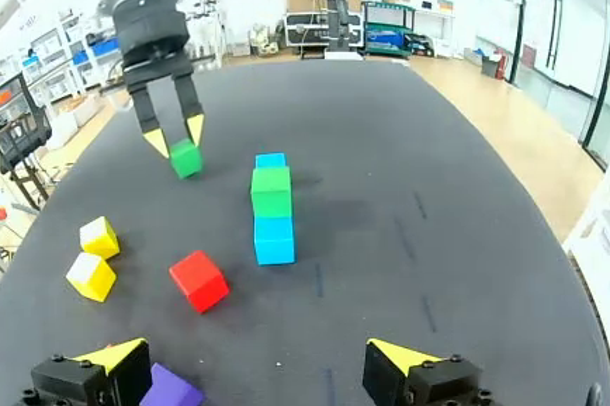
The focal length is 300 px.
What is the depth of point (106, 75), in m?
3.516
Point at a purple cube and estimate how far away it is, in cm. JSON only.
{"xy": [172, 401], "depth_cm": 15.0}
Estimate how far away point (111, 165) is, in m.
0.396
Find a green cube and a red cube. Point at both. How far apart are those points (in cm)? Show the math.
Green cube: pixel (273, 197), depth ≈ 22.2 cm
Red cube: pixel (197, 277), depth ≈ 21.0 cm
Gap across the image ≈ 8.1 cm
Depth gap = 22.2 - 21.0 = 1.2 cm
Distance = sqrt(gap across the image^2 + depth gap^2) = sqrt(8.1^2 + 1.2^2) = 8.2 cm
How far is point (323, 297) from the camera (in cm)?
22.1
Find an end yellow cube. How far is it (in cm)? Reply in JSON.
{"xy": [97, 235], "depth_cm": 25.1}
